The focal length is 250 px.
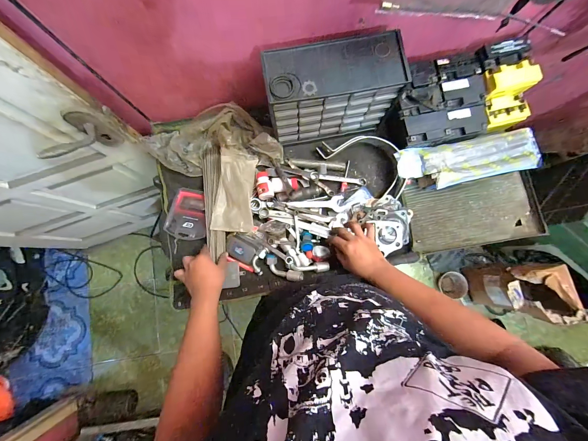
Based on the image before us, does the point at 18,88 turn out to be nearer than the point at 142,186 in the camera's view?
Yes

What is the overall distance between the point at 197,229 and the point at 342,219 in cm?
38.5

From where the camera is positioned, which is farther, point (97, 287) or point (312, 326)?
point (97, 287)

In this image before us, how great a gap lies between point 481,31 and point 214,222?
2.651 ft

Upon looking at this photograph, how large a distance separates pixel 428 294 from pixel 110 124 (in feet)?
2.564

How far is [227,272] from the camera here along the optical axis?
25.69 inches

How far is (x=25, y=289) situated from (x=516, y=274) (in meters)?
2.317

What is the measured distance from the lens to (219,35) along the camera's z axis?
1.671 ft

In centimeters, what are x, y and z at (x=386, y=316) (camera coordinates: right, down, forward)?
(11.7, 12.2, 32.1)

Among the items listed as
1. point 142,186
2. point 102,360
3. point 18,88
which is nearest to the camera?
point 18,88

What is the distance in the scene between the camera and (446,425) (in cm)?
18.6

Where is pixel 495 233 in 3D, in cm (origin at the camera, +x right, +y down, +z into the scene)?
(55.0, 3.6, 69.5)

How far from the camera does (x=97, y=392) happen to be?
1.205 m

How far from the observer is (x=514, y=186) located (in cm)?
69.8

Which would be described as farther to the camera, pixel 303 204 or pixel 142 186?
pixel 142 186

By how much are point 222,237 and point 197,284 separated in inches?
5.84

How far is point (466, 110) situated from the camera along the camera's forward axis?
641 mm

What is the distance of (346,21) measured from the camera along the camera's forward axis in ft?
1.743

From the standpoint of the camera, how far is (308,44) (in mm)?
548

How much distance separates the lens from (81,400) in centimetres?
124.7

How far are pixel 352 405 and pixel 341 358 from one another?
0.041 m

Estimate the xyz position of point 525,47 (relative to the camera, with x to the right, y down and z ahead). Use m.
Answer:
(0.562, -0.422, 0.622)

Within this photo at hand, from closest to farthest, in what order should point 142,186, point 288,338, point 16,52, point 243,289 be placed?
point 288,338 → point 16,52 → point 243,289 → point 142,186
